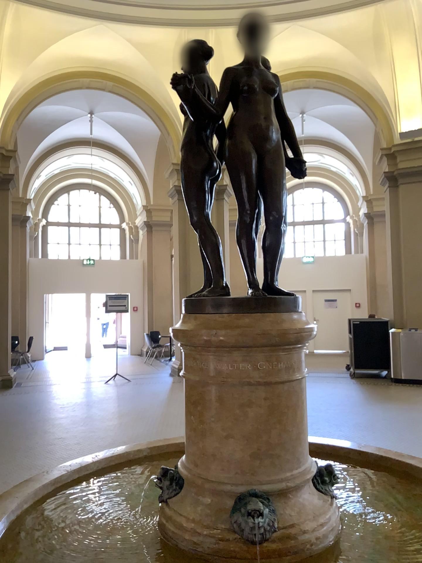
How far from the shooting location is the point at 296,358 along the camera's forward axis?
1610 mm

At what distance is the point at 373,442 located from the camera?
2385 mm

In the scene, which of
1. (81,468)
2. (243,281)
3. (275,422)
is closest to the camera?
(275,422)

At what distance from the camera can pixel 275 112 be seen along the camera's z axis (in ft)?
5.46

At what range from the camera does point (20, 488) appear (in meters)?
1.92

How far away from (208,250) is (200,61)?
71 cm

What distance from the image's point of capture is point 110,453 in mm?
2346

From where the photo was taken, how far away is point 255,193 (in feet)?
5.18

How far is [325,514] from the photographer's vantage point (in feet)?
5.07

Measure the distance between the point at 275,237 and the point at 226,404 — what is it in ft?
1.92

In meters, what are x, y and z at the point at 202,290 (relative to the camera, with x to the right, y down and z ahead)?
(-0.03, 0.04, 1.68)

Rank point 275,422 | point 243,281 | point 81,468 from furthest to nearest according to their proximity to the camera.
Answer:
point 81,468 → point 243,281 → point 275,422

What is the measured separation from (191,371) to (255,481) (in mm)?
404

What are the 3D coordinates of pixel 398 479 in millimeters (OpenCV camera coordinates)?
(865, 928, 2186)

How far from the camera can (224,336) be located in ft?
4.93

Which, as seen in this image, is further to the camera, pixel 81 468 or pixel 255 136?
pixel 81 468

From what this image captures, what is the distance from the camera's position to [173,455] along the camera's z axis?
97.0 inches

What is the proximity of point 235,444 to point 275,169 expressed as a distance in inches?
36.8

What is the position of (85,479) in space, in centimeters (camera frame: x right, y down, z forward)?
(-59, 94, 221)

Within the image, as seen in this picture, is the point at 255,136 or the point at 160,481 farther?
the point at 160,481

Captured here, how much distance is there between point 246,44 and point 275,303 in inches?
35.3

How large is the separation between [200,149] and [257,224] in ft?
1.16

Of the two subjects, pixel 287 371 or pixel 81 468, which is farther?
pixel 81 468
